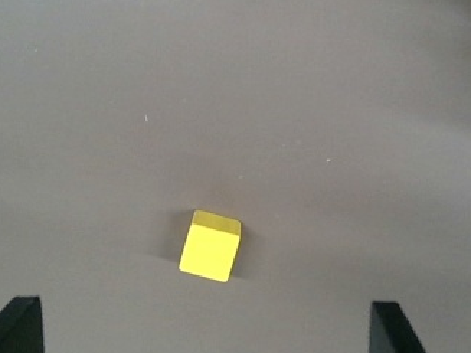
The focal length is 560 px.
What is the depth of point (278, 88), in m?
0.57
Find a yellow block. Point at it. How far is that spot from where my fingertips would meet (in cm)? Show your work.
Where the fingertips would meet: at (211, 314), depth ≈ 16.4 cm
Yellow block: at (213, 235), depth ≈ 54.8 cm
Forward = object depth - fingertip depth = 54.8 - 16.4 = 38.4 cm
Right of the fingertips ≈ -2.3 cm
Down from the fingertips ≈ 6.2 cm
Total distance = sqrt(forward^2 + right^2 + down^2) = sqrt(38.4^2 + (-2.3)^2 + 6.2^2) = 39.0 cm
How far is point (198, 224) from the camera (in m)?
0.55
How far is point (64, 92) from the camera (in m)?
0.57
